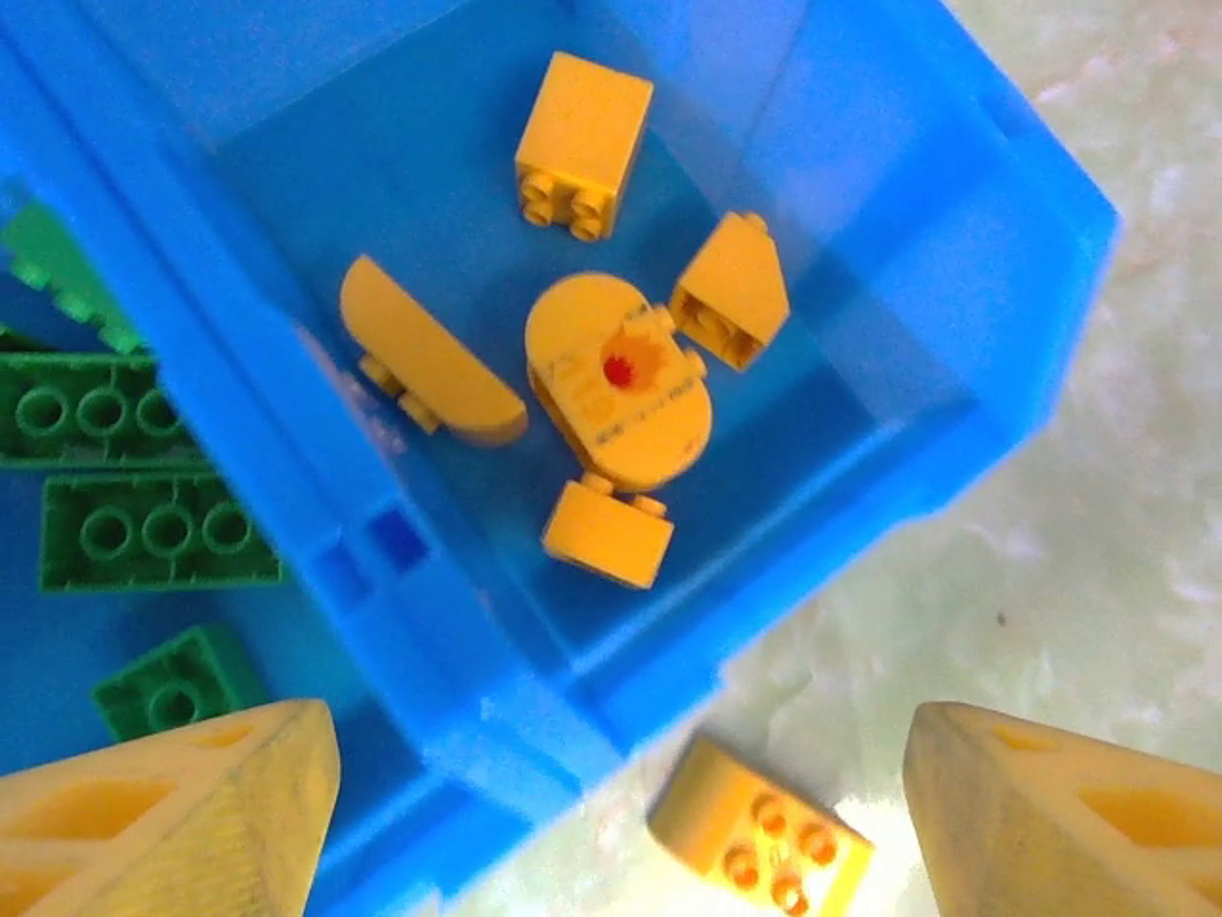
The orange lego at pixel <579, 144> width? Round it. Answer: Roughly 3 centimetres
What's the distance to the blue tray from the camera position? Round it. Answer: Roughly 24 centimetres
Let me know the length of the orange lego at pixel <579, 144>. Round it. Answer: Roughly 5 centimetres
